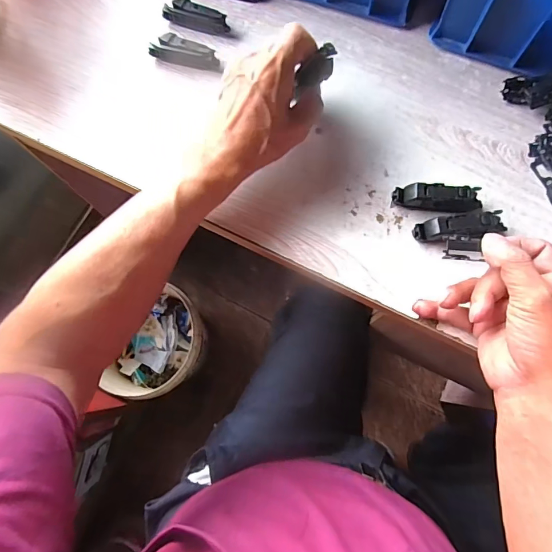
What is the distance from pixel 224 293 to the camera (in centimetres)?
118.8

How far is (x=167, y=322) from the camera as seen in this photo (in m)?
1.04

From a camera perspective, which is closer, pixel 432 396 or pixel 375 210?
pixel 375 210

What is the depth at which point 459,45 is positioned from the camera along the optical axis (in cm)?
41.8

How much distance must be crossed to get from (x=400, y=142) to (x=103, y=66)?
1.113 ft

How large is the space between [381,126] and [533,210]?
0.17 meters

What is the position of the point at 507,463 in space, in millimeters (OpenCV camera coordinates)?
(165, 134, 292)

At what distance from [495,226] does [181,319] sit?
822 mm

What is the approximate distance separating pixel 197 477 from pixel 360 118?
0.44 metres

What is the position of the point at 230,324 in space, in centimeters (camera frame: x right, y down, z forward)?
(-13.1, 13.6, 113.3)

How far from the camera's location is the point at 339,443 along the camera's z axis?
0.49 meters

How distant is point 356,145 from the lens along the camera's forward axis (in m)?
0.40

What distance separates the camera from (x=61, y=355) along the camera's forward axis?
0.928ft

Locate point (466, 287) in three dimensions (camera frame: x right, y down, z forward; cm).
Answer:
(15.6, 0.9, 32.9)

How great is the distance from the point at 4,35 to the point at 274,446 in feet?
1.90

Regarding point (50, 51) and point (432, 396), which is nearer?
point (50, 51)

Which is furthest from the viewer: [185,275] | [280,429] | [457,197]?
[185,275]

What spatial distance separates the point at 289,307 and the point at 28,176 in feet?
3.00

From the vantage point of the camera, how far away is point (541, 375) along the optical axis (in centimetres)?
27.0

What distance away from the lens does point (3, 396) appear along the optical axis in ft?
0.82

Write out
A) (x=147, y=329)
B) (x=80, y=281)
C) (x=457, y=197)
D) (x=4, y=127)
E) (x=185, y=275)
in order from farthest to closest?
(x=185, y=275)
(x=147, y=329)
(x=4, y=127)
(x=457, y=197)
(x=80, y=281)

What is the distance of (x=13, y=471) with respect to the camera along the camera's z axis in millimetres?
218

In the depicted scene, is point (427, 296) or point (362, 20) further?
point (362, 20)
